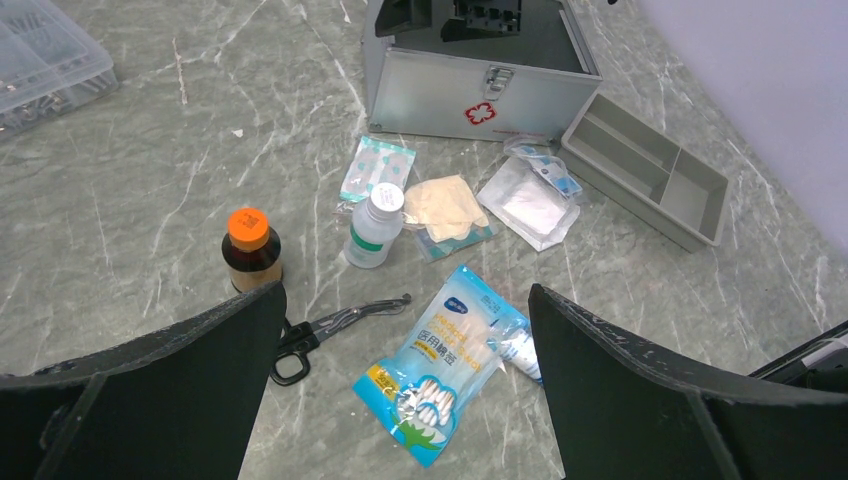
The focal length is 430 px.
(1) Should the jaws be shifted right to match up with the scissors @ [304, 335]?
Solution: Nope.
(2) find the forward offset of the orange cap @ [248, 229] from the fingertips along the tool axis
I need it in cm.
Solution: 12.4 cm along the approach axis.
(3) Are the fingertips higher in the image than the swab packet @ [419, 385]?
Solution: Yep.
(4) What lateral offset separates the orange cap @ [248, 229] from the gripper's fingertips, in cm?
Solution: About 12.2 cm left.
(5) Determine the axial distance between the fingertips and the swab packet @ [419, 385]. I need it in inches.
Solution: About 2.3 in.
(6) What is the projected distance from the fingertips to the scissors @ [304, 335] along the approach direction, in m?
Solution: 0.096 m forward.
